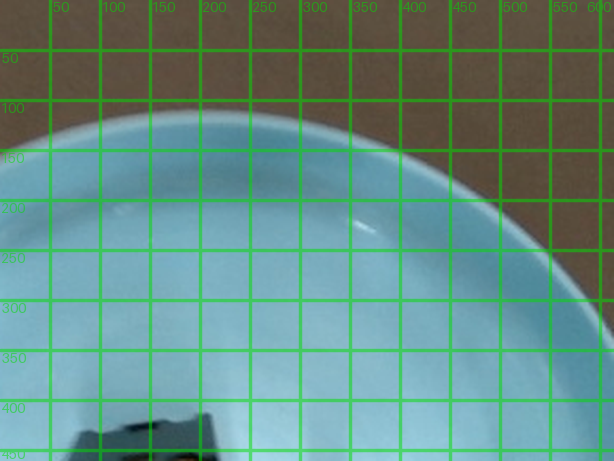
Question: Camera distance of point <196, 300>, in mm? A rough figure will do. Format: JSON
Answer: {"estimate_mm": 171}

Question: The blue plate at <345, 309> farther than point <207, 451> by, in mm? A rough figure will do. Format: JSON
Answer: {"estimate_mm": 26}

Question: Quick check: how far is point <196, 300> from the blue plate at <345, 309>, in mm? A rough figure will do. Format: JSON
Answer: {"estimate_mm": 31}

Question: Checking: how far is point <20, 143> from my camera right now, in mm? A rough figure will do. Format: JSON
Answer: {"estimate_mm": 172}

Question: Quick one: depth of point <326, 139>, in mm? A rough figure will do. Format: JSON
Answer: {"estimate_mm": 162}

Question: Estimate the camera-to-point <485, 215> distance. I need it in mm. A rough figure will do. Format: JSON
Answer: {"estimate_mm": 165}

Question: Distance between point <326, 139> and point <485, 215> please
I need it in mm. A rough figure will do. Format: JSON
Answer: {"estimate_mm": 34}

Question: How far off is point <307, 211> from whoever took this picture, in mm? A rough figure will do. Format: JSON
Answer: {"estimate_mm": 171}

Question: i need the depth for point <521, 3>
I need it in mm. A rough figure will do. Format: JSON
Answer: {"estimate_mm": 186}

